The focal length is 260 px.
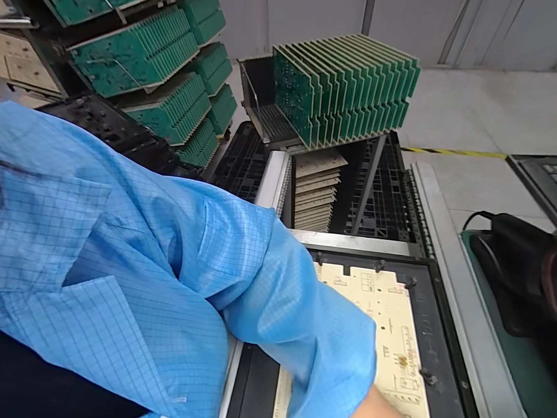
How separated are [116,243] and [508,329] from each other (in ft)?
1.531

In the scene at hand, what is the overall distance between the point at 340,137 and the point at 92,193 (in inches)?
24.02

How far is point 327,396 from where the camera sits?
21.2 centimetres

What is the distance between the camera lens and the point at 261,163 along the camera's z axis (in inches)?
60.70

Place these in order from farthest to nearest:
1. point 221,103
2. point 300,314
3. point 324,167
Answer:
point 221,103, point 324,167, point 300,314

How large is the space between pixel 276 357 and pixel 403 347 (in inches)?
6.72

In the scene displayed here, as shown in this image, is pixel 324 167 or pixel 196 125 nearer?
pixel 324 167

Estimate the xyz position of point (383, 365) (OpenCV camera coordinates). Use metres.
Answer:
(0.135, 0.200, 0.337)

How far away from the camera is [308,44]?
0.679 metres

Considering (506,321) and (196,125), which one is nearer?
(506,321)

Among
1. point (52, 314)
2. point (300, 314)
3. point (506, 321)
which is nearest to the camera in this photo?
point (52, 314)

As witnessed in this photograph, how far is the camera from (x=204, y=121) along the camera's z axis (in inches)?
50.24

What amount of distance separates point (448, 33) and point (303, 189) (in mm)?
1927

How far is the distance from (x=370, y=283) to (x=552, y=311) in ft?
0.654

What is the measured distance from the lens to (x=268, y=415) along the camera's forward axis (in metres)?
0.305

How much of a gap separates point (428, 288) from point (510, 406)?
0.485ft

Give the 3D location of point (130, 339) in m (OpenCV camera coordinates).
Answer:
(-0.092, 0.081, 0.164)

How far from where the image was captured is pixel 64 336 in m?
0.150

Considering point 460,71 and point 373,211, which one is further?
point 460,71

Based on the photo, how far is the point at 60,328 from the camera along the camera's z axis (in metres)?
0.150

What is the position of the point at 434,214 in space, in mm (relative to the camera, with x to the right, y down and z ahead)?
(297, 10, 500)

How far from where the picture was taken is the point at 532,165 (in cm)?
32.8

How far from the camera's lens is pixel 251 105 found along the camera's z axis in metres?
0.805
